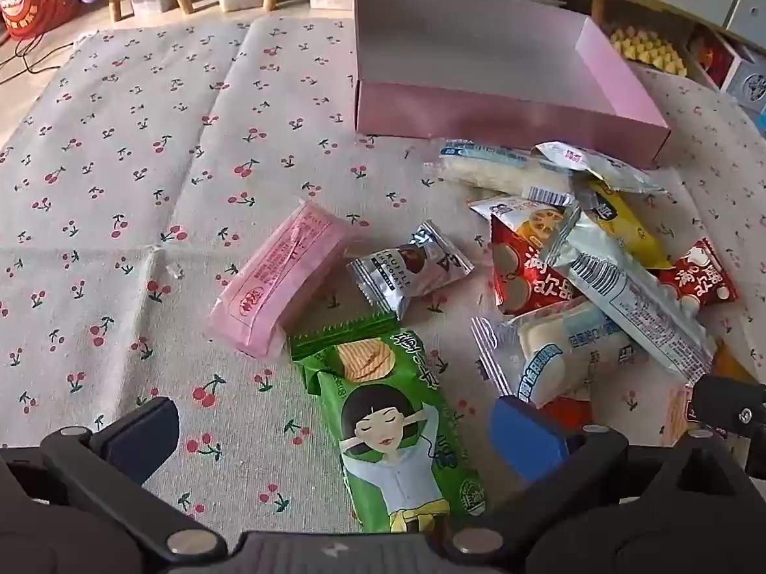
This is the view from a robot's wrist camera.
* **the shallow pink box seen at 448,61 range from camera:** 39.7 cm
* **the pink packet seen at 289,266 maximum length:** 8.5 cm
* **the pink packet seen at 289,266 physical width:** 3.6 cm
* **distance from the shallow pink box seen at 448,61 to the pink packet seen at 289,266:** 28.1 cm
